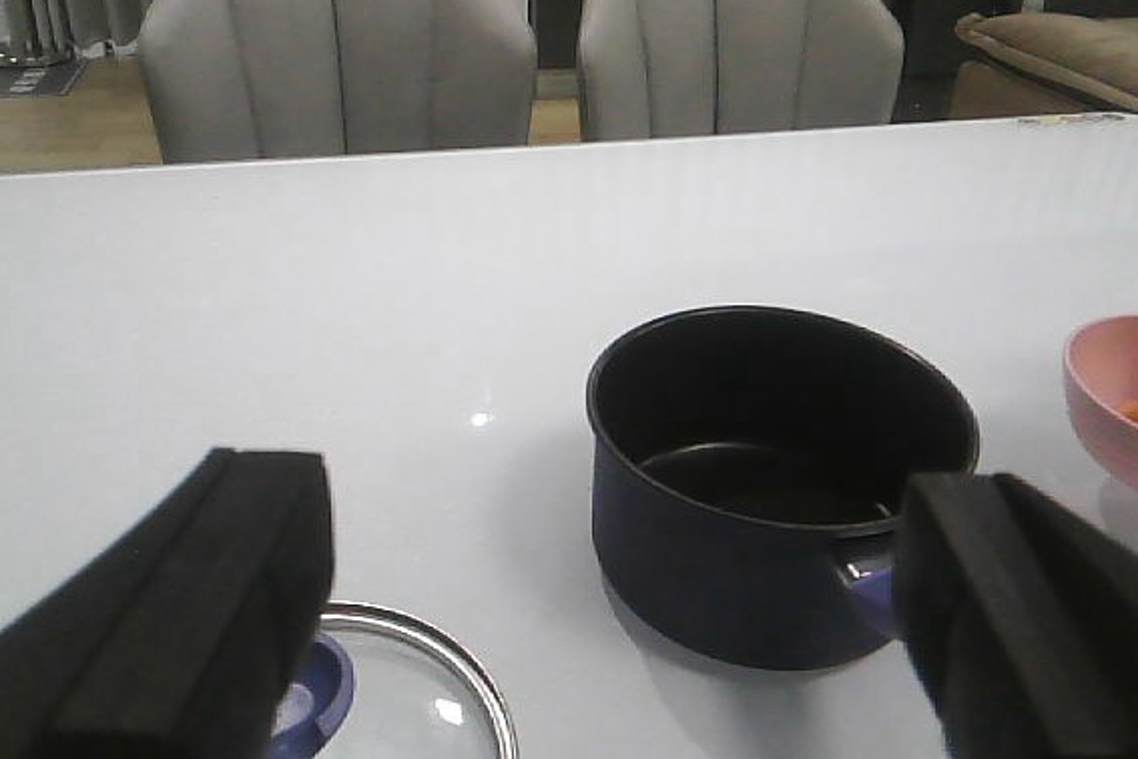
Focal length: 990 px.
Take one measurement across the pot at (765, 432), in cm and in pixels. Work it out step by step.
Actual span ≈ 17.4 cm
Edges: (673, 640), (832, 318)
Span in the image = √((832 - 673)² + (640 - 318)²) = 359 px
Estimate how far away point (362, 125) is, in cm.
118.4
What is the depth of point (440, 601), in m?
0.44
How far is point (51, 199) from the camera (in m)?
0.79
